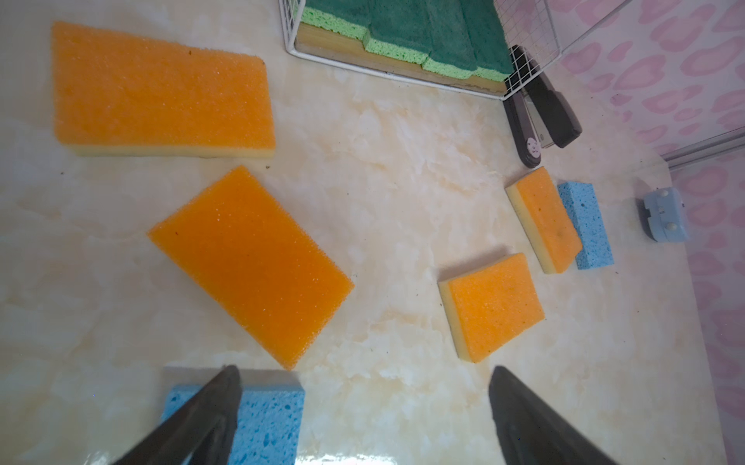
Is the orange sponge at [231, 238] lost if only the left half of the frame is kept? No.
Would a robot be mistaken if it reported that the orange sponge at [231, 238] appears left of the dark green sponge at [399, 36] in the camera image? No.
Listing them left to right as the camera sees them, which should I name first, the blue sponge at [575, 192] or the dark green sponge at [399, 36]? The dark green sponge.
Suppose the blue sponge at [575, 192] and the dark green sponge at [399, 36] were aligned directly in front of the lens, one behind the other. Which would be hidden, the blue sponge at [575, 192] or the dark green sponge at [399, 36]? The blue sponge.
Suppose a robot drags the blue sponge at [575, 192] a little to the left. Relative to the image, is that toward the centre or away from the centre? Toward the centre.
